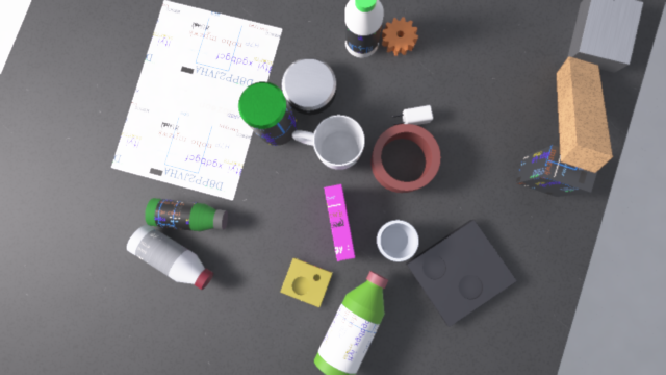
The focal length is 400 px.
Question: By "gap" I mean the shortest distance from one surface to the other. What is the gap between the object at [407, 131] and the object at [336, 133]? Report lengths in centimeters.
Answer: 1.6

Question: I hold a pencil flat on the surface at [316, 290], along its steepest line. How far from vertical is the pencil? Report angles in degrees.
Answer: 90

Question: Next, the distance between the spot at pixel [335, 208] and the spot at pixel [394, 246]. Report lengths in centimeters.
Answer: 11.8

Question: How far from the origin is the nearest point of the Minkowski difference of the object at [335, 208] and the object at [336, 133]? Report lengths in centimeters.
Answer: 2.5

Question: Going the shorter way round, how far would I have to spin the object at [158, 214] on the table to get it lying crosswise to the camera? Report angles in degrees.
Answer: 7

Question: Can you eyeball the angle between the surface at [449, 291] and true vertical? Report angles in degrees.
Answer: 90

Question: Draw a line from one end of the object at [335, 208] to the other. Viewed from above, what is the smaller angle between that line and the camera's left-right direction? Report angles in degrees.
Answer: 80

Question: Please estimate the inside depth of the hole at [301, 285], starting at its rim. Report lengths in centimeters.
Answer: 0.7

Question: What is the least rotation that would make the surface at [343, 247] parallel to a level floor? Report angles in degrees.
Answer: 0

